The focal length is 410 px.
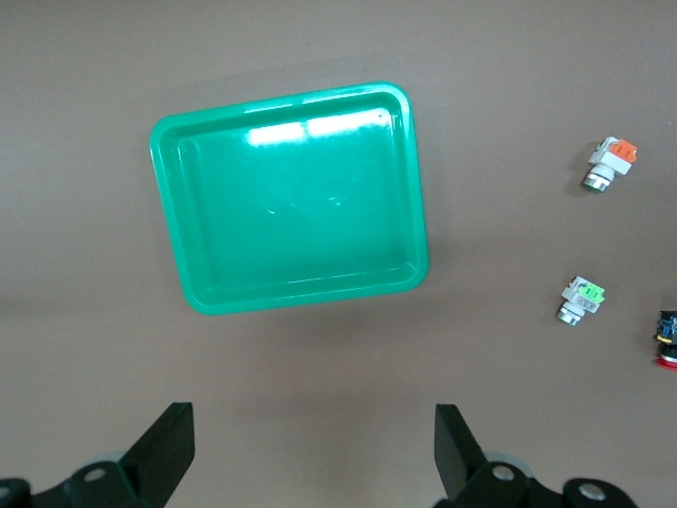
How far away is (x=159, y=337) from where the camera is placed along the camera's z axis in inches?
23.72

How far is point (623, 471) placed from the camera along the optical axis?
2.018ft

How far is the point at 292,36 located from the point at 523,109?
0.30 metres

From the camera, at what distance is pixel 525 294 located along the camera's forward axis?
1.854ft

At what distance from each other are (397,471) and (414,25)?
63.0cm

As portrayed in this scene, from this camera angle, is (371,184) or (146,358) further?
(146,358)

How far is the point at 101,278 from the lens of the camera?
587 mm

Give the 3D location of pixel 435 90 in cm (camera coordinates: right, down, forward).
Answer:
(11.8, -21.2, 51.4)

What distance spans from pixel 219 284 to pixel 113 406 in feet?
0.89

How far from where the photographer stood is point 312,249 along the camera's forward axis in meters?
0.56

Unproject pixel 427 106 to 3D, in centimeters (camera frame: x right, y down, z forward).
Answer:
(10.9, -19.3, 51.9)

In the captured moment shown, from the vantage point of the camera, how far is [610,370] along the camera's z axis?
1.914 ft

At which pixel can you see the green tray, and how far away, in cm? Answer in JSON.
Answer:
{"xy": [291, 201], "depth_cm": 55.1}

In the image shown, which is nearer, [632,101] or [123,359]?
[632,101]

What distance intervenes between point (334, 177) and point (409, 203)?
0.344ft

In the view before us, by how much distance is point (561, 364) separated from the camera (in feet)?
1.92

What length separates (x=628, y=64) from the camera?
0.50 m

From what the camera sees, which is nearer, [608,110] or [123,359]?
[608,110]
